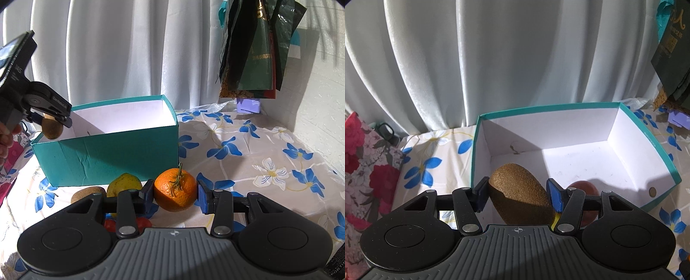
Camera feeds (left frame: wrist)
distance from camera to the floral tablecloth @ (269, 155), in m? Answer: Roughly 0.359m.
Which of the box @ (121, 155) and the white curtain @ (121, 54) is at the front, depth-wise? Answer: The box.
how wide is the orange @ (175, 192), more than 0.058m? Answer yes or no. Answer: No.
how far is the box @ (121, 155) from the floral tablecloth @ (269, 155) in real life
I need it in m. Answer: Roughly 0.348m.
